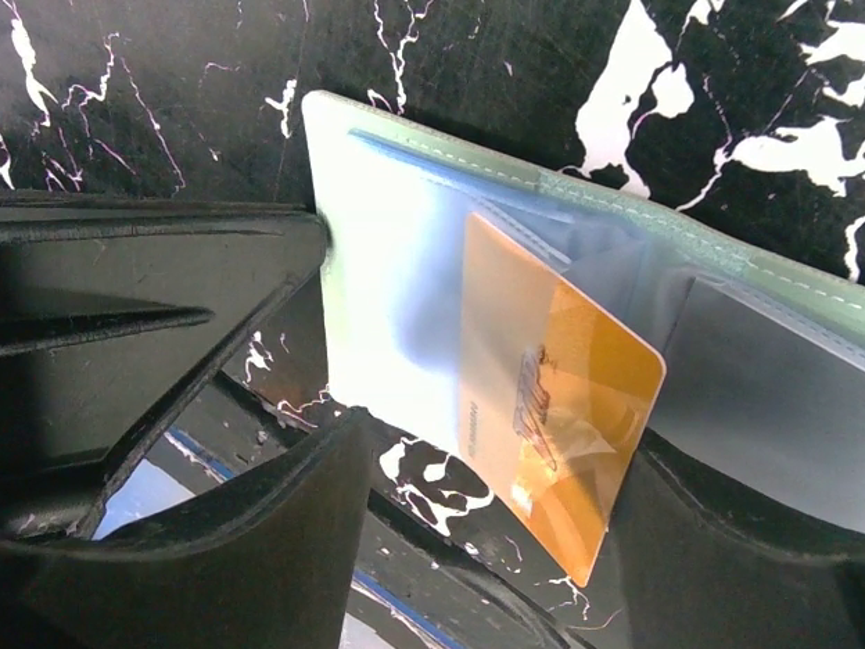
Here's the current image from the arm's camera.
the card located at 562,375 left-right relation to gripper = right
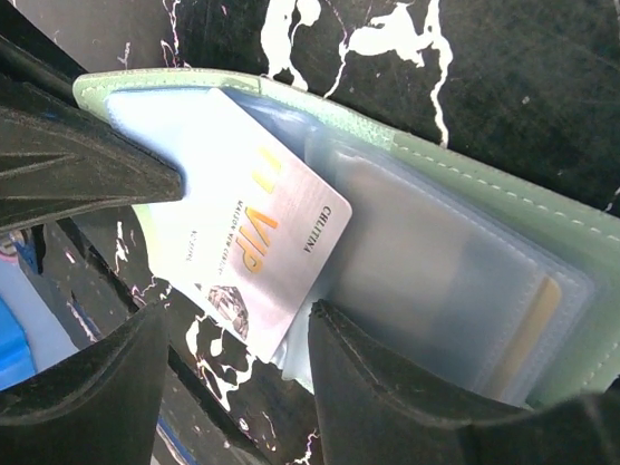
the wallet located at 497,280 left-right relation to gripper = right
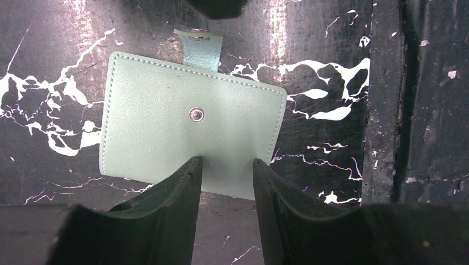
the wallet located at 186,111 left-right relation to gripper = left
